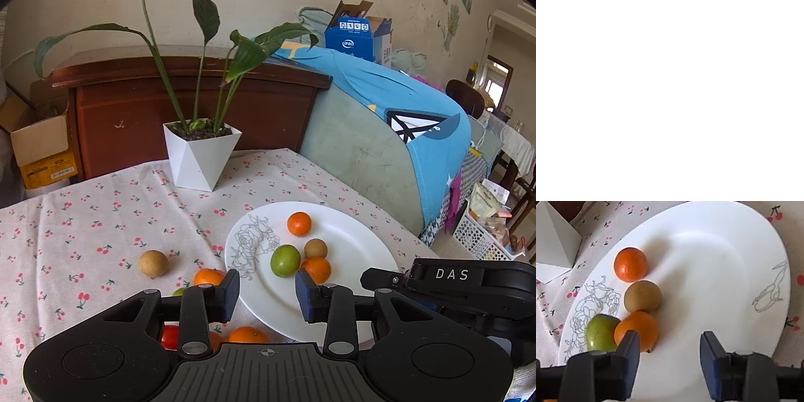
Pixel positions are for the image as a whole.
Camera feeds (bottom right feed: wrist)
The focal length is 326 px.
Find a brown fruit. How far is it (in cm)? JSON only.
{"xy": [643, 296], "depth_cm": 23.5}
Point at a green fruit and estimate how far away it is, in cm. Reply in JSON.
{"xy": [600, 332], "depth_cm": 21.6}
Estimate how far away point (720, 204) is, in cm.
25.9
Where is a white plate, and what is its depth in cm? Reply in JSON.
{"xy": [728, 240], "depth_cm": 24.1}
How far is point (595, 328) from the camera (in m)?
0.217
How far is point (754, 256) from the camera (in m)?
0.212
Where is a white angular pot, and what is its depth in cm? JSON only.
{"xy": [539, 248], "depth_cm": 35.7}
